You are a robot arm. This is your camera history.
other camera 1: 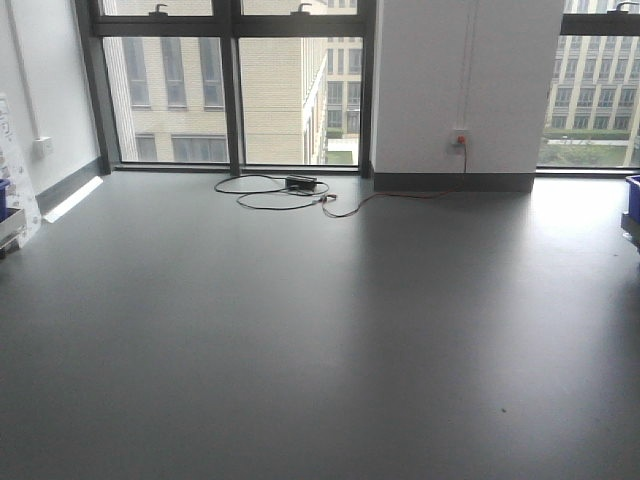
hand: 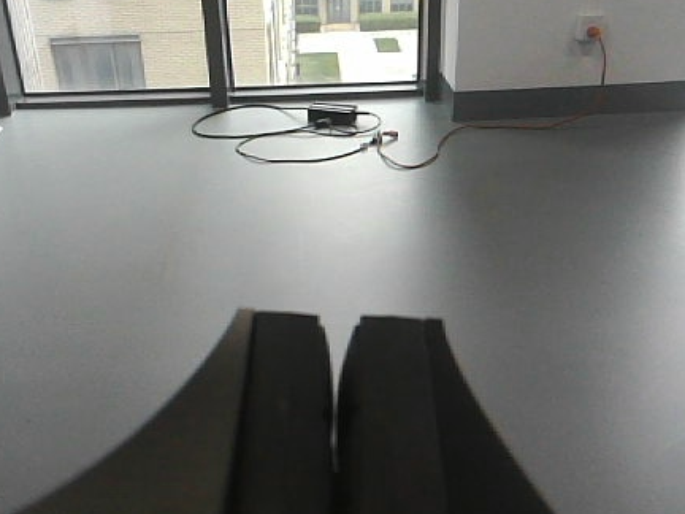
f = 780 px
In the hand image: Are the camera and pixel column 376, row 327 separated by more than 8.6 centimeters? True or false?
true
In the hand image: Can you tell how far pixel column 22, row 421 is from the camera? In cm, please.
143 centimeters
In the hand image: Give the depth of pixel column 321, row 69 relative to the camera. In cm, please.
292 centimeters
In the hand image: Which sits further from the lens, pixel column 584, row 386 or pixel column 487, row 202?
pixel column 487, row 202
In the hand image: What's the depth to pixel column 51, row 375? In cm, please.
154 centimeters
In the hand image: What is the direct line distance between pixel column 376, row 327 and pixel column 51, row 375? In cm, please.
155 centimeters
